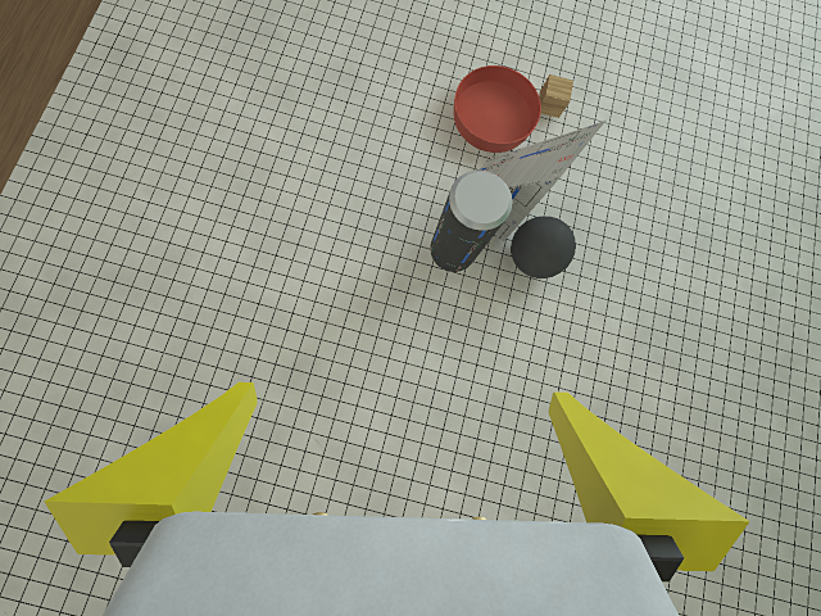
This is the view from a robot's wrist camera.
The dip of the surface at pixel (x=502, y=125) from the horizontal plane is 0 degrees.
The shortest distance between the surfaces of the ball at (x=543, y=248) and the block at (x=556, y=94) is 155 mm.
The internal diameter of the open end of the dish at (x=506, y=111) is 101 mm.
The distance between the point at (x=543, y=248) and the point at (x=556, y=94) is 210 mm.
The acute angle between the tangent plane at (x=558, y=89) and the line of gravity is 90 degrees.
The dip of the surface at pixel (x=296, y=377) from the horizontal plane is 0 degrees.
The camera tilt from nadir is 12 degrees.
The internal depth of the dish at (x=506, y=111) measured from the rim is 21 mm.
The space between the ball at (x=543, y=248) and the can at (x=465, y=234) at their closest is 32 mm.
